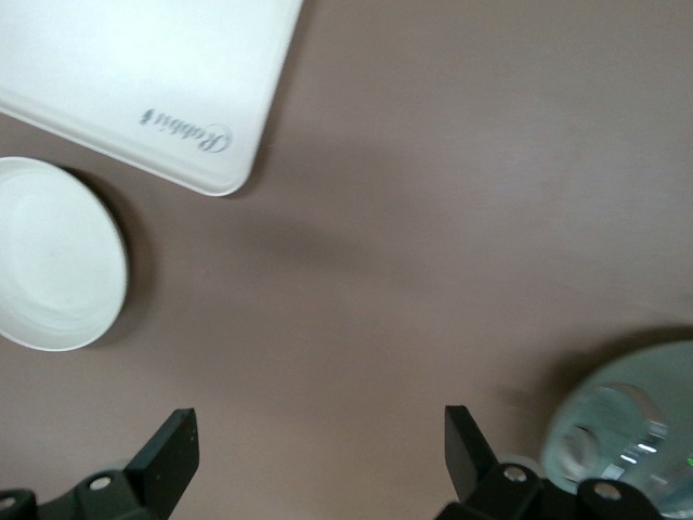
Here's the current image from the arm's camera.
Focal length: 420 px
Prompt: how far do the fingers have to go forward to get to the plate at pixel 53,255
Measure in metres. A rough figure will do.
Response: 0.28

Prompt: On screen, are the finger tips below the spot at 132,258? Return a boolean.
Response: True

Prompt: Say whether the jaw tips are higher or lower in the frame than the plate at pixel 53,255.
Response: Lower

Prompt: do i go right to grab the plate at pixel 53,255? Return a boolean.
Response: False

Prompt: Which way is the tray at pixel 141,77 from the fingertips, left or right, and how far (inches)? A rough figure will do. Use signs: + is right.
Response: -7

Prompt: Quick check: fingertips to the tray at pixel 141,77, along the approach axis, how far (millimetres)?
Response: 242

